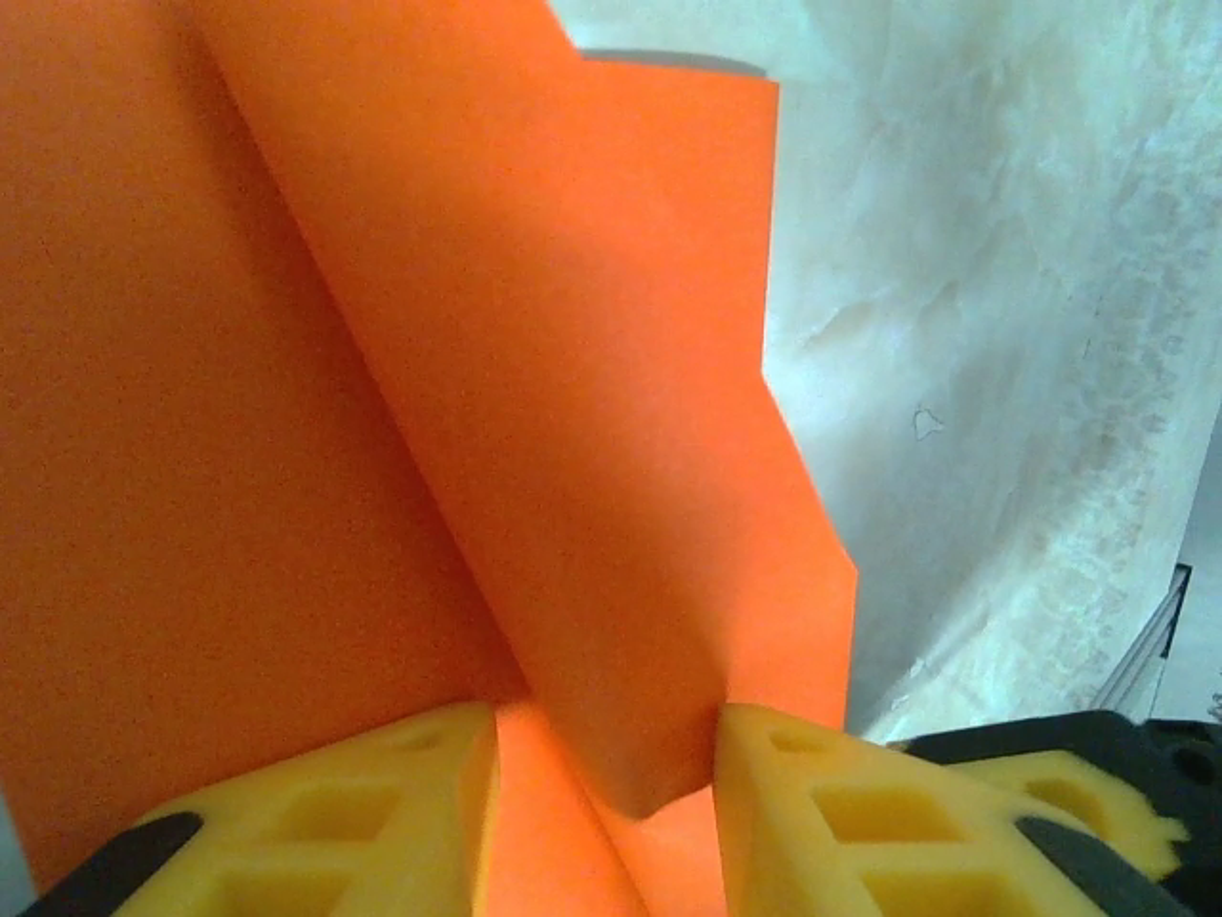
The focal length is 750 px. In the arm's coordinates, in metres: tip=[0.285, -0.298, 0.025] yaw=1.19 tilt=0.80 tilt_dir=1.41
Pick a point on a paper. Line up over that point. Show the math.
Paper: pixel (478, 383)
Going straight down, the gripper lands at: (604, 739)
Error right in the picture ≈ -0.014 m
Error up in the picture ≈ 0.047 m
Picture right, in the arm's axes = (cos(yaw), sin(yaw)) = (cos(1.19), sin(1.19)) = (0.372, 0.928)
Picture up, in the arm's axes = (-sin(yaw), cos(yaw)) = (-0.928, 0.372)
Move = error right × picture right + error up × picture up = -0.014 × (0.372, 0.928) + 0.047 × (-0.928, 0.372) = (-0.049, 0.004) m
New position = tip + move = (0.285, -0.298) + (-0.049, 0.004) = (0.236, -0.294) m
Distance to move = √((-0.049)² + 0.004²) = 0.049 m
Lined up before moving (within 0.02 m)? 0.049 ≥ 0.02, so no
